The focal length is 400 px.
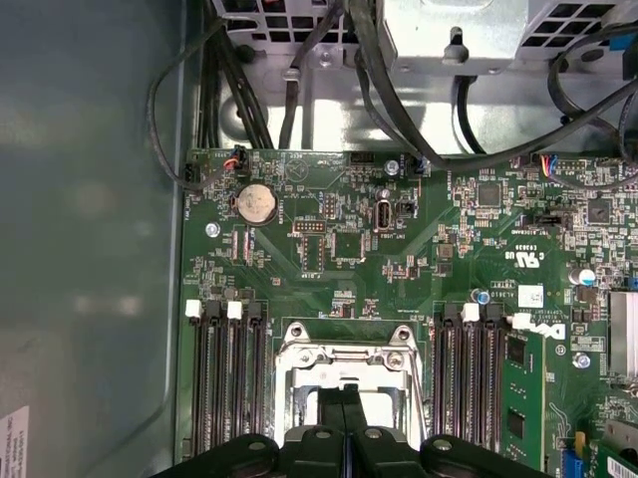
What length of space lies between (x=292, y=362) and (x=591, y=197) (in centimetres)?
18.0

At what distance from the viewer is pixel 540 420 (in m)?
0.172

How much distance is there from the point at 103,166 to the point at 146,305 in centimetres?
6.6

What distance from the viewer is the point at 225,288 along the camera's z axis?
0.210 meters

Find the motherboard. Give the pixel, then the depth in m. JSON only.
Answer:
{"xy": [329, 250], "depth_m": 0.209}

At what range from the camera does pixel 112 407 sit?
150 millimetres

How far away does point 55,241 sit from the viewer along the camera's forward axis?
0.386 ft

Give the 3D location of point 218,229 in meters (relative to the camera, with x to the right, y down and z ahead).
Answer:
(-0.052, -0.007, 0.210)

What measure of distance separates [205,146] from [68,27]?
108 millimetres

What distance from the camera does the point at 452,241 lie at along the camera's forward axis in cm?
20.8

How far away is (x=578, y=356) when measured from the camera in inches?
7.95

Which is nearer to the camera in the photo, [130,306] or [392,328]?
[130,306]

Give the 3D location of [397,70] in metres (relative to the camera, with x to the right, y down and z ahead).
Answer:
(0.028, -0.061, 0.140)

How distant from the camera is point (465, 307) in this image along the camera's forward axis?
18.9cm

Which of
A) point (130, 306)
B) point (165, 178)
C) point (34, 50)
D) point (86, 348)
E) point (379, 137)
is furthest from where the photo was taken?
point (379, 137)

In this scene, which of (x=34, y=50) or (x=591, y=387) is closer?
(x=34, y=50)

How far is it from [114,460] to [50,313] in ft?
0.243

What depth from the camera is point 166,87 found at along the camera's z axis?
0.191 metres
